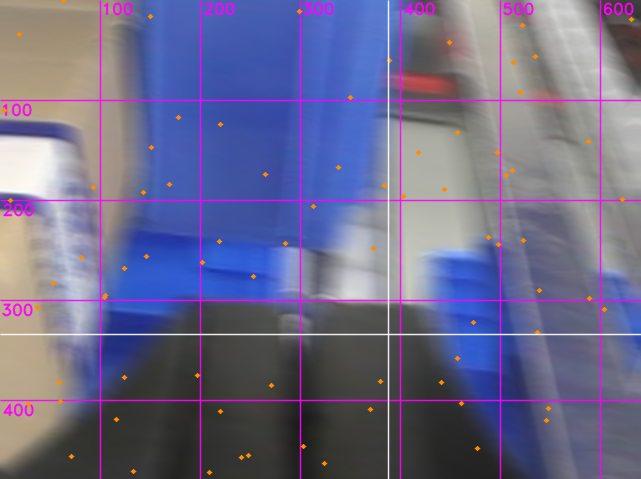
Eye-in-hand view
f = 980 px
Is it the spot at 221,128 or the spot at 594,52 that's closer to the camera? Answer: The spot at 221,128.
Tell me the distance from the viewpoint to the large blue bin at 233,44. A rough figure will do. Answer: 371 mm.
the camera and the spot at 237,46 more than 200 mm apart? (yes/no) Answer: Yes.
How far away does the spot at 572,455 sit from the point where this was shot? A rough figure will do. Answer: 336 mm.
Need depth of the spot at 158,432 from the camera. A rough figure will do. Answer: 89 mm.
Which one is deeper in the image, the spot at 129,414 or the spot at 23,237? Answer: The spot at 23,237.
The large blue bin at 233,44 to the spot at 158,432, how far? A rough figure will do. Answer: 297 mm.
